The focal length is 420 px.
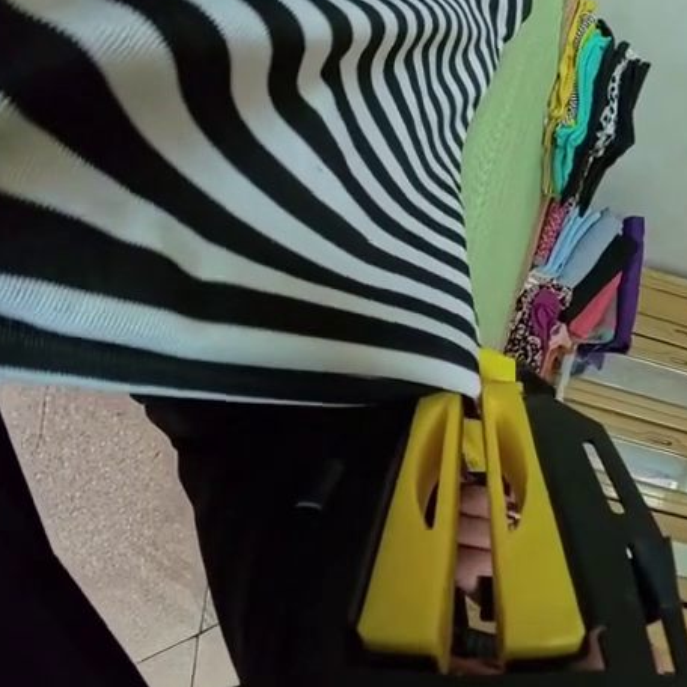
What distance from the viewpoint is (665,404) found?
1.59m

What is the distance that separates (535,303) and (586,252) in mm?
348

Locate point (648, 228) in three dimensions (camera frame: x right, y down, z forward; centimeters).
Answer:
(133.8, -58.1, 155.4)

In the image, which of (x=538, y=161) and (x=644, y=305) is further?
(x=644, y=305)

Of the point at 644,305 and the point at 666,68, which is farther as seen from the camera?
the point at 644,305

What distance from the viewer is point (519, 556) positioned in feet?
0.21

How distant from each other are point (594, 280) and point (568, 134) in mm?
808

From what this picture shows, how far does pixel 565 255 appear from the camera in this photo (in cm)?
137.5

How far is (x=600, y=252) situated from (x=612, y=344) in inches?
15.63

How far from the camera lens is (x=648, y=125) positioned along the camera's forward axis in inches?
42.71

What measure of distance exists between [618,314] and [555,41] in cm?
116.1

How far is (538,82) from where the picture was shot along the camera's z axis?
659 mm

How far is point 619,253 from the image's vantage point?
140.8 cm

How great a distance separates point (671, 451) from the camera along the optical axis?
1.53 metres

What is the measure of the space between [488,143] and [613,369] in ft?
5.70

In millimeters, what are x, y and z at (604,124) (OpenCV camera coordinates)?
(543, -521, 764)

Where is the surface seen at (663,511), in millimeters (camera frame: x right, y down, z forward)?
(1460, 776, 1465)

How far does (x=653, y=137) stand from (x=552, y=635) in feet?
5.45

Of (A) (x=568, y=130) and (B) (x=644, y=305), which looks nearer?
(A) (x=568, y=130)

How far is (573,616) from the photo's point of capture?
0.05 m

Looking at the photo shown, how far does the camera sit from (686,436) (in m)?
1.51
